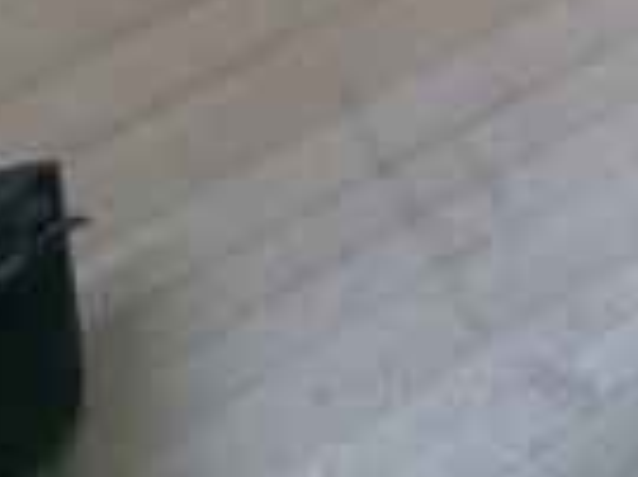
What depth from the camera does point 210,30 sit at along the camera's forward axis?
0.413 ft

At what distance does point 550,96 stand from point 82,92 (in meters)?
0.06

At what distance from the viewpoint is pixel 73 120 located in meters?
0.12

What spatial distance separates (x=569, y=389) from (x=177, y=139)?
0.172 feet

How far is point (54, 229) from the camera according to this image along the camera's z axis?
0.282ft

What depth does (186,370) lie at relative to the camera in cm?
11.2

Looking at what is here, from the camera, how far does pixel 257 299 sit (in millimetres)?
114

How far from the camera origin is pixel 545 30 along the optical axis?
12.1cm

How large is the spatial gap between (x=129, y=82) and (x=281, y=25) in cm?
1.9

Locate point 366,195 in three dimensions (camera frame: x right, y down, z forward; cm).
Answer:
(0.6, -0.5, 11.6)

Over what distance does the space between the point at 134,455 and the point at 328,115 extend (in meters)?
0.04

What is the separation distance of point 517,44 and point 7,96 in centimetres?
6.1

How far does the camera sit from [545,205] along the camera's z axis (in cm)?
11.3

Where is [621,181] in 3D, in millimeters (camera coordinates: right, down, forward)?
(34, -6, 113)

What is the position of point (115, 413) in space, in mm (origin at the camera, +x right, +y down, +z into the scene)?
(-21, 18, 111)

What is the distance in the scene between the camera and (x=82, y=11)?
12.9 centimetres

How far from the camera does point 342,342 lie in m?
0.11
